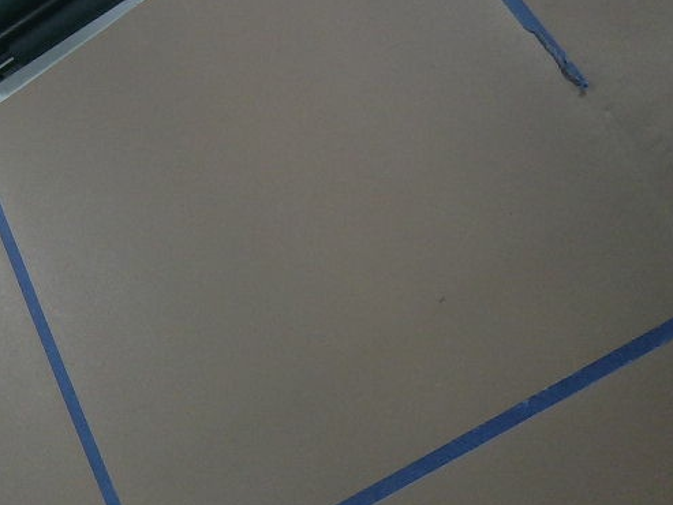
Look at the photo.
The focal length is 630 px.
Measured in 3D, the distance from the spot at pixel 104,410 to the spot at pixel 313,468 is sixteen centimetres.
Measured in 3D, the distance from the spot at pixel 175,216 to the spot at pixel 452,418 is twenty-three centimetres.
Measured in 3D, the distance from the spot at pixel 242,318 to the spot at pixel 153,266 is eight centimetres.
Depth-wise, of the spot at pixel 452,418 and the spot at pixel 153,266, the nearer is the spot at pixel 452,418.
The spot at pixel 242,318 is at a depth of forty-three centimetres.
